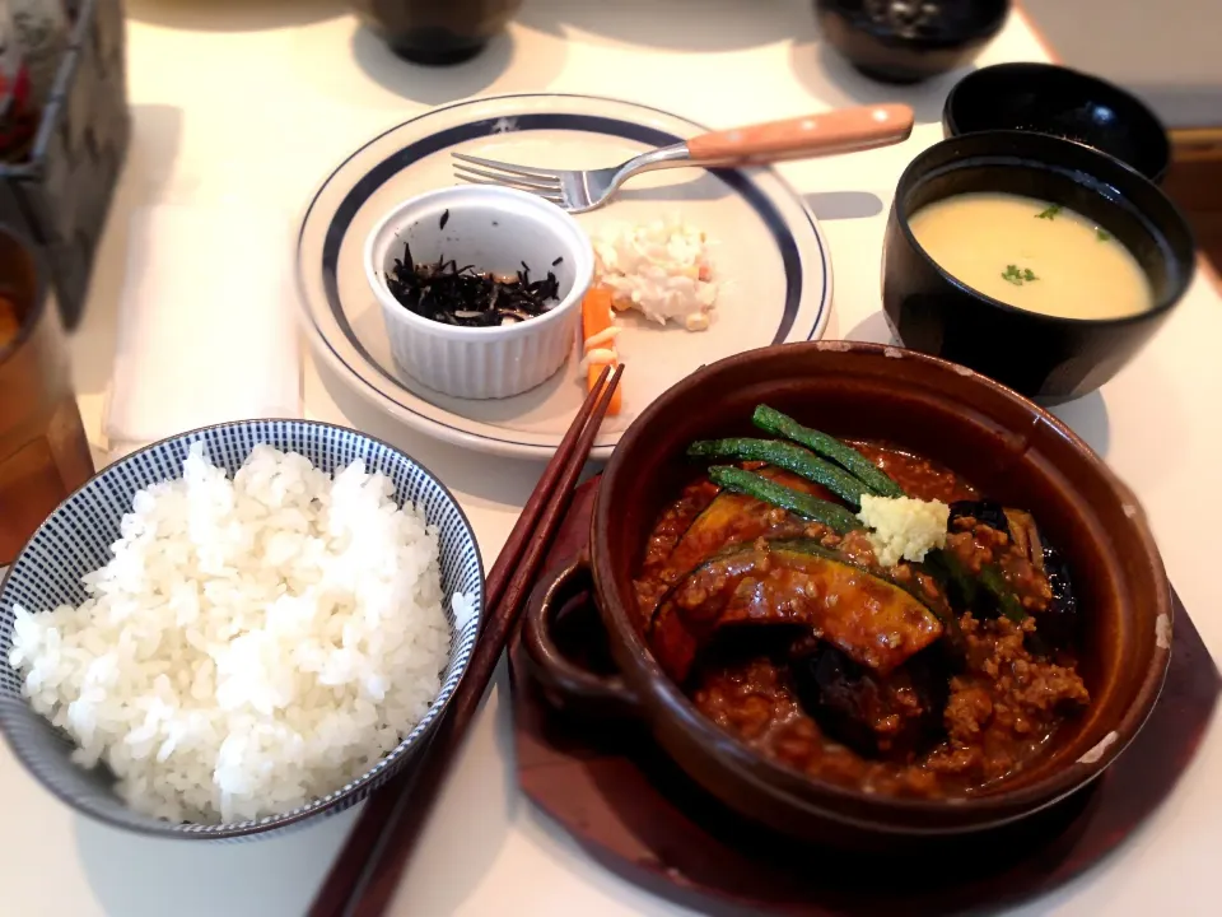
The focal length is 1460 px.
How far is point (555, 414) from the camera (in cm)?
55.7
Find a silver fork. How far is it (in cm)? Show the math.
Location: (702, 154)
Edges: (457, 177), (912, 120)
Size in pixels = sqrt((912 - 457)**2 + (177 - 120)**2) = 459 px
Real size ~ 19.8 cm
Depth = focal length * real size / size in pixels = 1460 * 19.8 / 459 = 63.0 cm
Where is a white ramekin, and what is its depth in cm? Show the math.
Location: (497, 251)
Edges: (463, 185), (502, 396)
Size in pixels = sqrt((502 - 463)**2 + (396 - 185)**2) = 215 px
Real size ~ 8.2 cm
Depth = focal length * real size / size in pixels = 1460 * 8.2 / 215 = 55.7 cm
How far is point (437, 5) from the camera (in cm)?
66.0
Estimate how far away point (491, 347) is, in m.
0.530
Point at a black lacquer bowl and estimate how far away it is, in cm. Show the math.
Location: (1010, 327)
Edges: (885, 264), (1193, 261)
Size in pixels = sqrt((1193 - 885)**2 + (264 - 261)**2) = 308 px
Real size ~ 11.3 cm
Depth = focal length * real size / size in pixels = 1460 * 11.3 / 308 = 53.6 cm
